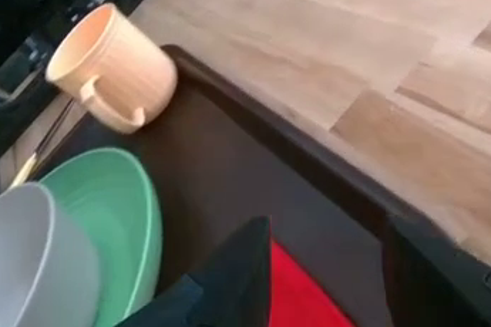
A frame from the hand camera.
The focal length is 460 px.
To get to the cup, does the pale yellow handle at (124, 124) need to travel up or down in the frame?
Up
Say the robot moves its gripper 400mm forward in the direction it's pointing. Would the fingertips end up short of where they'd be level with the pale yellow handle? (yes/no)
No
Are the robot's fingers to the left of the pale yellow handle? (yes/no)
No
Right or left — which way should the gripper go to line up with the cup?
Left
